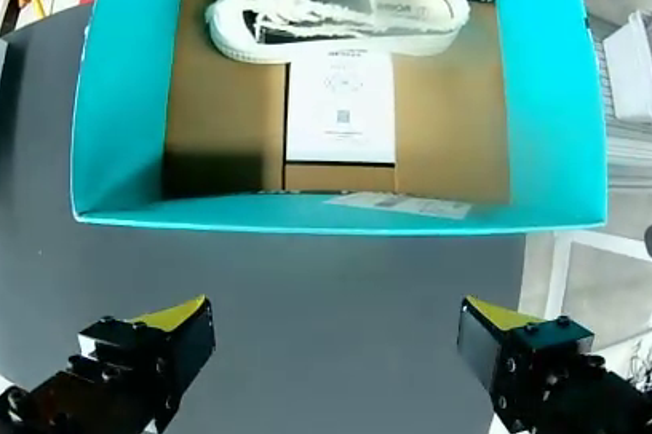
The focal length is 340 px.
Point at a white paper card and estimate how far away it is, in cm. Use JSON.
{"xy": [341, 104], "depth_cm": 34.8}
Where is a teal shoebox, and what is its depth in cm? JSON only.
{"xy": [112, 80], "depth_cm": 22.9}
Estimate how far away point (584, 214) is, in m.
0.228
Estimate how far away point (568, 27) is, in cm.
22.2
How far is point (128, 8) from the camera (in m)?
0.229
